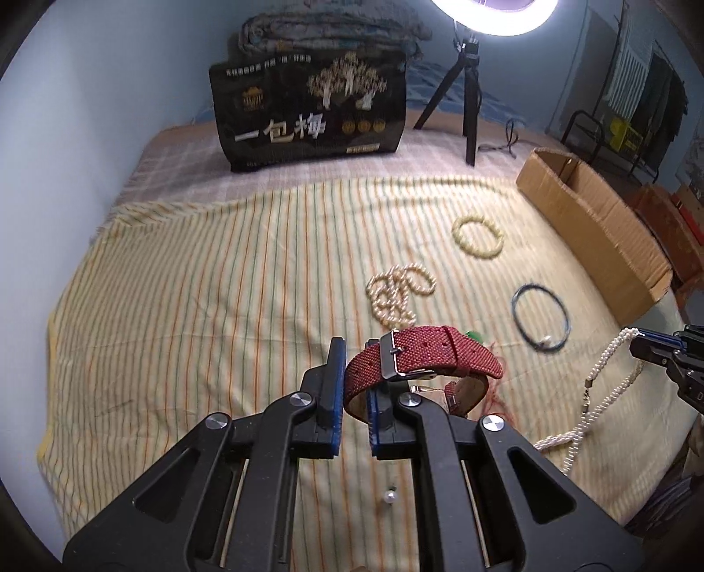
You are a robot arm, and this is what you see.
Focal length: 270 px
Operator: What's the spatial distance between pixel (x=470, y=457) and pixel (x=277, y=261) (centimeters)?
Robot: 20.2 cm
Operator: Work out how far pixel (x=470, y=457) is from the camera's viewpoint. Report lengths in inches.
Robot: 2.4 in
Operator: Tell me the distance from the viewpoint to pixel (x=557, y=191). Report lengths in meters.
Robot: 0.249 m
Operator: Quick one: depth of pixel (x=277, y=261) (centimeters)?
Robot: 22.5 cm
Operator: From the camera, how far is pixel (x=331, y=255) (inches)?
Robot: 9.2 in
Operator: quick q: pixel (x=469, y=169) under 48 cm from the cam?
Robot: yes
